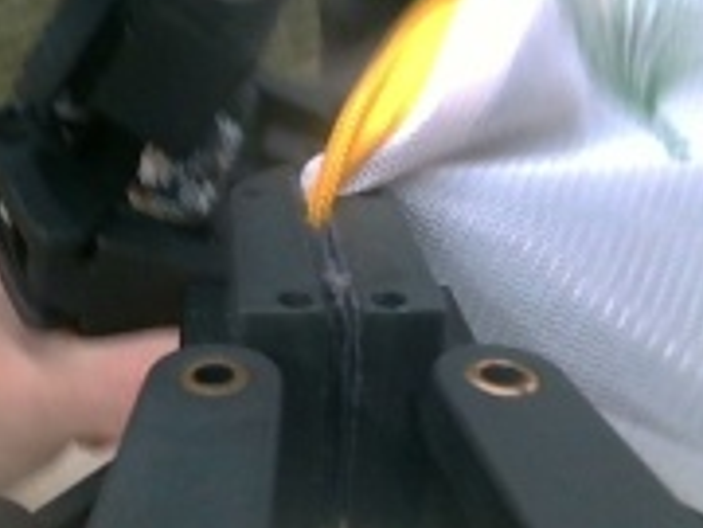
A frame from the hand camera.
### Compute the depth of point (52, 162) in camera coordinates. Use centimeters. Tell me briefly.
Along the camera's viewing axis, point (52, 162) is 15.2 cm out.

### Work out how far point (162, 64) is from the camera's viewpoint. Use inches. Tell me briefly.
The estimated depth of point (162, 64) from the camera is 5.3 in.

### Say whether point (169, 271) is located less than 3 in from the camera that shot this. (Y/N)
N.

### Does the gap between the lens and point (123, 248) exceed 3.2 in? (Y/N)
Y.

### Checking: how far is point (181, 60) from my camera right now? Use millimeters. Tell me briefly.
The depth of point (181, 60) is 134 mm.

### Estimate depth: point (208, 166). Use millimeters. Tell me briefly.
Point (208, 166) appears at a camera distance of 162 mm.

